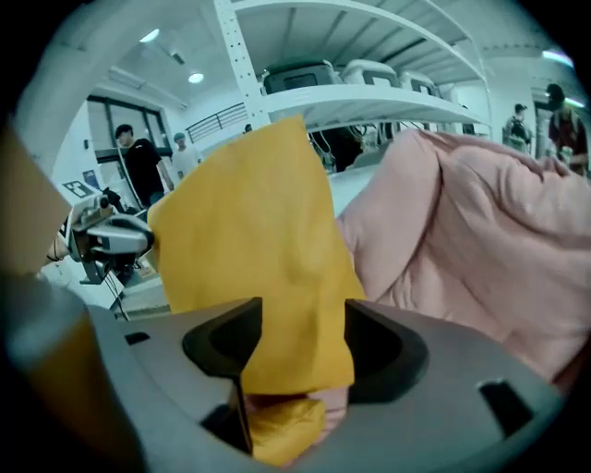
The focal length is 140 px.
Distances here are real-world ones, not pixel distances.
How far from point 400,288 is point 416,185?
7.89 inches

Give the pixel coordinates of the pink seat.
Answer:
[462, 248]

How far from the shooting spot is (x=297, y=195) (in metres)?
0.17

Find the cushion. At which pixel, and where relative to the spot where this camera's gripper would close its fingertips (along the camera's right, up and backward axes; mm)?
[249,239], offset (-51, 47, -60)

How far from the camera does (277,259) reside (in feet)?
0.54

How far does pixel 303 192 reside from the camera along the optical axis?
17.2 centimetres

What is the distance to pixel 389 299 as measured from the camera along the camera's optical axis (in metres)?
0.25

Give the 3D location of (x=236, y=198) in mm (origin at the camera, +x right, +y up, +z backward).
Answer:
(-78, 48, -170)

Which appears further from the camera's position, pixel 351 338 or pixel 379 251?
pixel 379 251

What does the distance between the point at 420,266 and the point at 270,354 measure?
0.29 metres

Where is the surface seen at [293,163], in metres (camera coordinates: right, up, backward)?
(-0.005, 0.094, -0.173)

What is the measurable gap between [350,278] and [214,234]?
19.4 cm

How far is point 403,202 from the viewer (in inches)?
8.36

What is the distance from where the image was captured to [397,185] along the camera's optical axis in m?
0.21

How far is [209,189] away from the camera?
0.558 feet

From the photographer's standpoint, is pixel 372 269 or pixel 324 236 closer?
pixel 324 236

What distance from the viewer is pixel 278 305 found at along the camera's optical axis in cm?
16.2

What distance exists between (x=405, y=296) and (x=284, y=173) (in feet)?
1.00

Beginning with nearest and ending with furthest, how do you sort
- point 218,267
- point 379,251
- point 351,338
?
point 351,338
point 218,267
point 379,251
